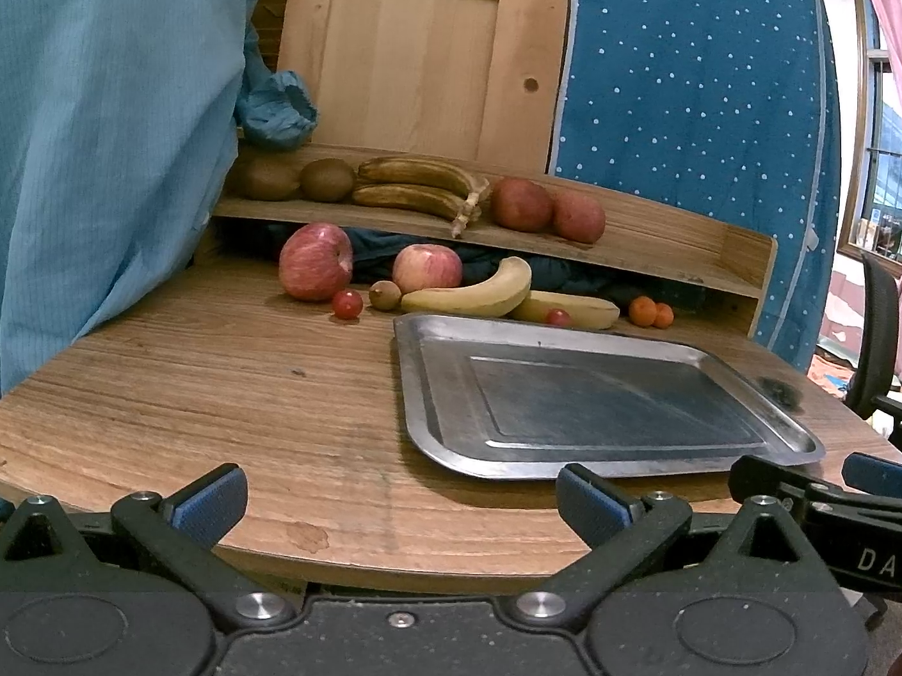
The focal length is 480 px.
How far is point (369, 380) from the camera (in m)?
0.285
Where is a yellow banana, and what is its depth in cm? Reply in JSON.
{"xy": [490, 300], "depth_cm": 38.2}
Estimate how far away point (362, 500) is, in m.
0.188
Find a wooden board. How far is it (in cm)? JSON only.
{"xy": [216, 369], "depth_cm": 27.0}
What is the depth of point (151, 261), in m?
0.332
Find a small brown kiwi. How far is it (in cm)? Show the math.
Location: (326, 181)
Edge pixels: (300, 184), (356, 176)
Size in the image = √((356 − 300)² + (184 − 176)²) = 57 px
Actual size ≈ 6.1 cm
Distance from the camera = focal length × actual size / size in the image = 480 × 6.1 / 57 = 51.4 cm
